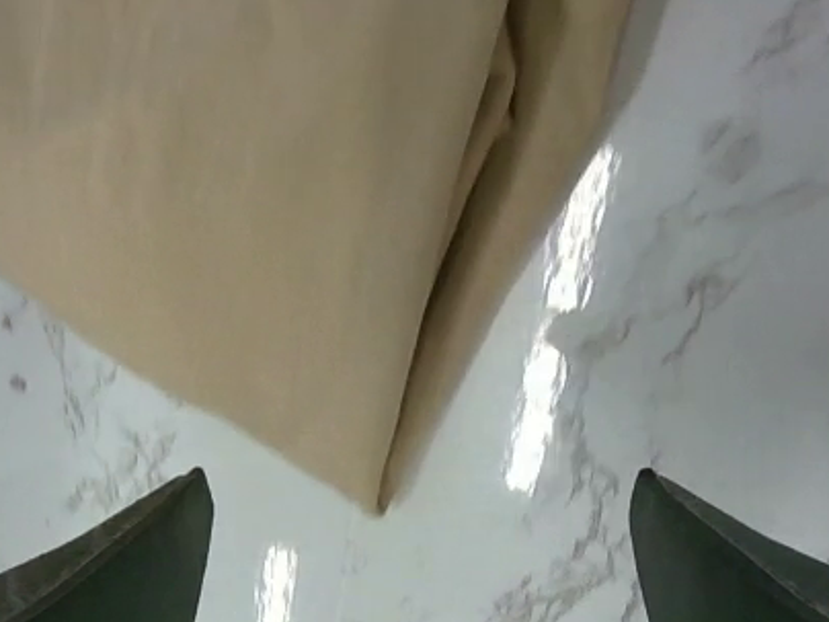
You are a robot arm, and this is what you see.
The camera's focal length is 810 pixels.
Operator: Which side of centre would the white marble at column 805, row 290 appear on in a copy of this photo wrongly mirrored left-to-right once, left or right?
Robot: left
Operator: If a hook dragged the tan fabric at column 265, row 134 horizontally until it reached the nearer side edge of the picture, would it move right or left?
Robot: left
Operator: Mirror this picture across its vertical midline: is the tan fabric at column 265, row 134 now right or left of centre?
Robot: right
